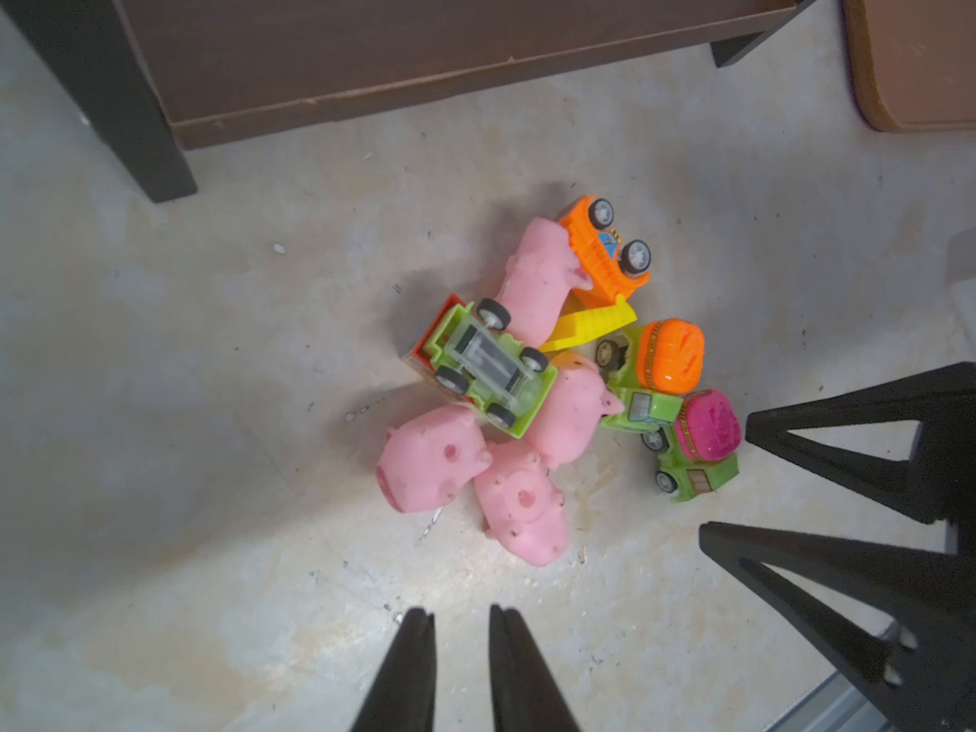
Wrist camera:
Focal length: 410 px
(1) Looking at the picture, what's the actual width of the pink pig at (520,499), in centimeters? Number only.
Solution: 3.1
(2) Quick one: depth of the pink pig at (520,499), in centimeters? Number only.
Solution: 15.9
